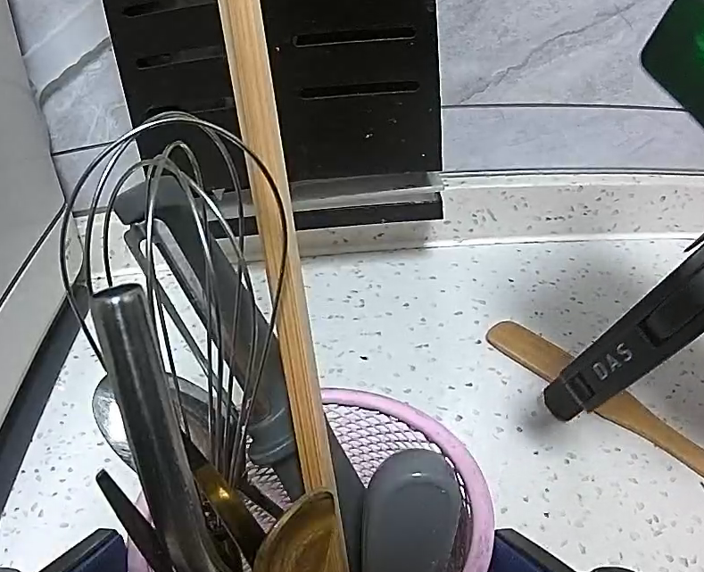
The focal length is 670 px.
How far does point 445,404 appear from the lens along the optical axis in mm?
298

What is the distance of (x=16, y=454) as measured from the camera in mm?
284

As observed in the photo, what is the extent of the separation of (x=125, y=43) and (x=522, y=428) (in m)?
0.26

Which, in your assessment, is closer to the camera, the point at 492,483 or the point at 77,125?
the point at 492,483

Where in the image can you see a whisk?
[175,250]

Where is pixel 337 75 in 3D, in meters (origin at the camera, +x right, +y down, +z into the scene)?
(-0.006, -0.102, 0.310)

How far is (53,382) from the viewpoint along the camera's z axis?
1.080ft

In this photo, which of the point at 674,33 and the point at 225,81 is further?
the point at 225,81

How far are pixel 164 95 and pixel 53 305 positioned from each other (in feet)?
0.44

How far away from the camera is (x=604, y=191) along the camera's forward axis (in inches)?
15.22

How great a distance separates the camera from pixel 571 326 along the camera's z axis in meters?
0.34

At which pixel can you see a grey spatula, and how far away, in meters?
(411,544), 0.127 meters

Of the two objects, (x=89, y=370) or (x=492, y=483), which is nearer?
(x=492, y=483)

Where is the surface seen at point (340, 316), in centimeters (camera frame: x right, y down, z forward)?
(-0.6, 1.6, 35.7)

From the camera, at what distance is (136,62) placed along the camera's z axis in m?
0.30

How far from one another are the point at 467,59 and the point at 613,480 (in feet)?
0.77

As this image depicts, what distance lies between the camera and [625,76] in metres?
0.36

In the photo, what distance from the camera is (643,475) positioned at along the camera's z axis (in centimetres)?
25.3
